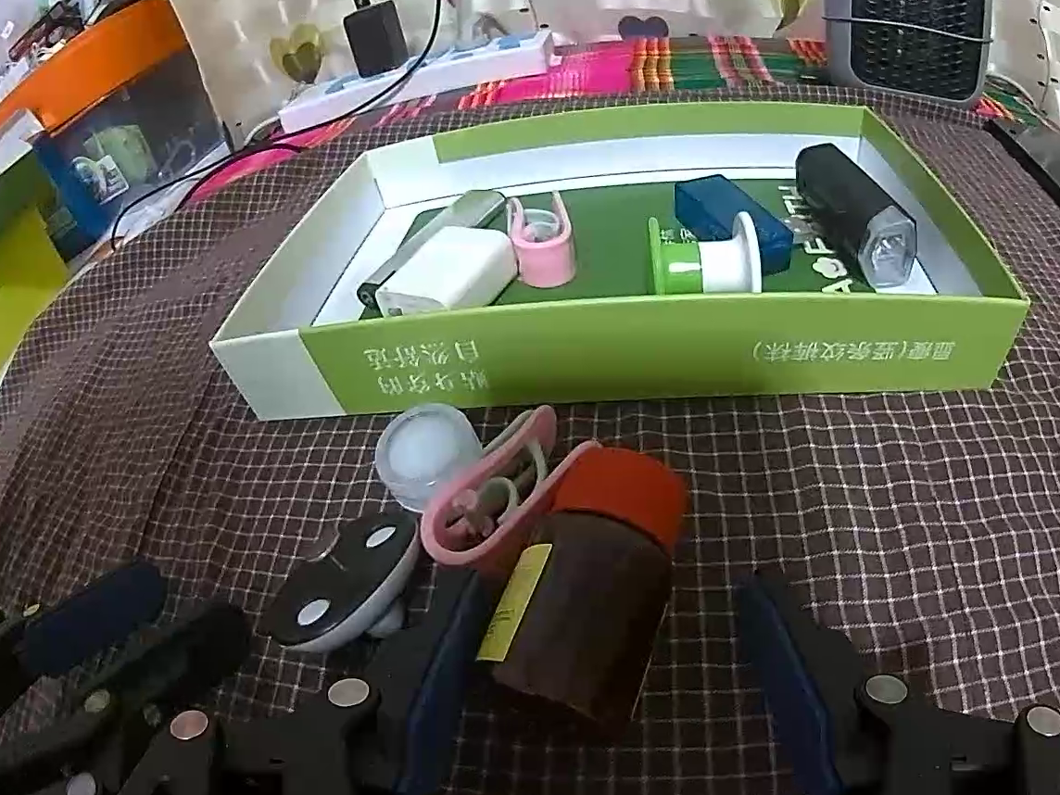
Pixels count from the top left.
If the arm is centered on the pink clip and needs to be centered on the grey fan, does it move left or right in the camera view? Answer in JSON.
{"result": "right"}
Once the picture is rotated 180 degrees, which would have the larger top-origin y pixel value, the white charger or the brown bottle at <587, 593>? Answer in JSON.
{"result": "the white charger"}
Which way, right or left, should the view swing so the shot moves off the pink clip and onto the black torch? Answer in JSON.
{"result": "right"}
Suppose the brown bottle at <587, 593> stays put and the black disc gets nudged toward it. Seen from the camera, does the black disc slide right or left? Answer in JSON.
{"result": "right"}
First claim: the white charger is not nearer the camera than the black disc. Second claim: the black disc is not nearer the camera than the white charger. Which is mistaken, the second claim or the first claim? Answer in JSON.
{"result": "the second claim"}
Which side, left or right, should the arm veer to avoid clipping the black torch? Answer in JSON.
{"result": "left"}
